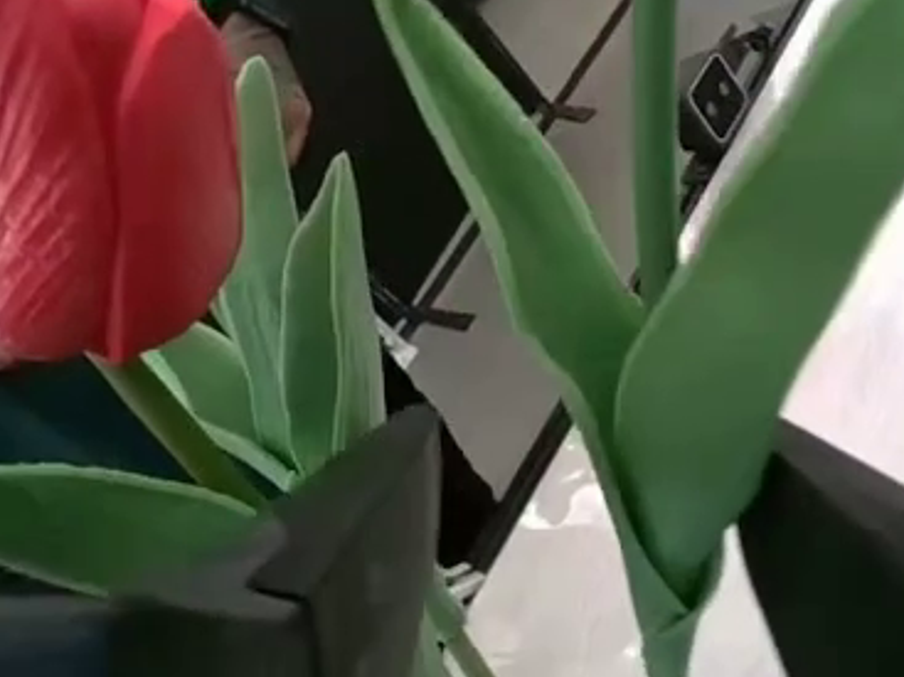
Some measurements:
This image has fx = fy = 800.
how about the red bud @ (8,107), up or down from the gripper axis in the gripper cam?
up
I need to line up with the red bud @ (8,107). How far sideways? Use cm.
left by 4.8 centimeters
